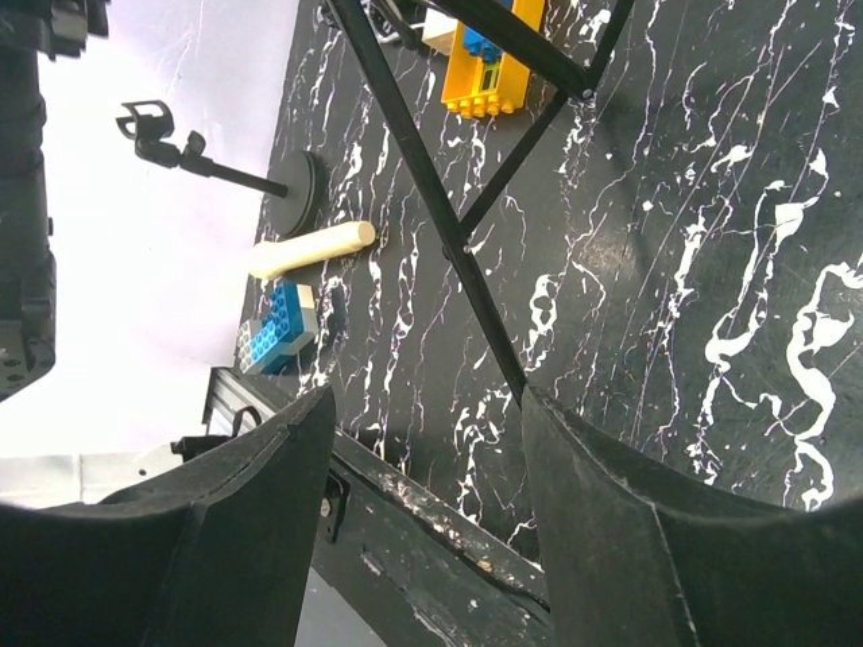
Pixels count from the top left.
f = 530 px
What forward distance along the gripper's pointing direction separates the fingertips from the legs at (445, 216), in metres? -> 0.145 metres
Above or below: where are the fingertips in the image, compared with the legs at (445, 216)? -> Below
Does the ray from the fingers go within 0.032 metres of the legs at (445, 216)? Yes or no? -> No
